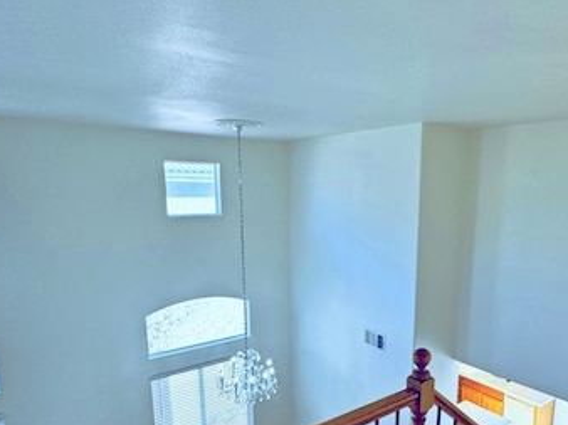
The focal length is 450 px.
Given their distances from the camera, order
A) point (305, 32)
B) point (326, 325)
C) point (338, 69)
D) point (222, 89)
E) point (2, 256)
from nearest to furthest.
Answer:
point (305, 32), point (338, 69), point (222, 89), point (2, 256), point (326, 325)

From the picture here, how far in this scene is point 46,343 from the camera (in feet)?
17.0

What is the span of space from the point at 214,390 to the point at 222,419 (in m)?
0.47

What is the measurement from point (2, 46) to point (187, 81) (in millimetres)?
943

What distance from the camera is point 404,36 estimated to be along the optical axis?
2.13 metres

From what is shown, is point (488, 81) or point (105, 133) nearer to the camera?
point (488, 81)

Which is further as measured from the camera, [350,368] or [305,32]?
[350,368]

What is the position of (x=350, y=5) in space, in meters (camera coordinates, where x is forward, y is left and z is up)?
(1.85, -0.28, 0.80)

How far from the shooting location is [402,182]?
15.7ft

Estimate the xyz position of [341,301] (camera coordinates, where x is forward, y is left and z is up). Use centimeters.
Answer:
(568, -78, -117)

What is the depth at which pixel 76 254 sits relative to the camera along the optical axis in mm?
5342

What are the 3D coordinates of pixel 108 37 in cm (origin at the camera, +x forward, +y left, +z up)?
(237, 78, 79)

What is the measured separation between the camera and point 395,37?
216cm

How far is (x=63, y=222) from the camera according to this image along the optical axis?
526 cm

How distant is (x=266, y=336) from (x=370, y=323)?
78.7 inches

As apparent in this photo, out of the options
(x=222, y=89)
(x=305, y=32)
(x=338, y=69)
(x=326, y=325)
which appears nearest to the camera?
(x=305, y=32)

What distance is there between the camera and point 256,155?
645 centimetres

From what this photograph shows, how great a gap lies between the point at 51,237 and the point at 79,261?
1.21 ft

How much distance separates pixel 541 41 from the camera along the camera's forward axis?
2068 mm

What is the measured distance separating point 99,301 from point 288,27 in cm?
437

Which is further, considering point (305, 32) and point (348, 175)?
point (348, 175)

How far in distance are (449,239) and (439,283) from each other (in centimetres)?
51

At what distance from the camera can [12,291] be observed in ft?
16.5
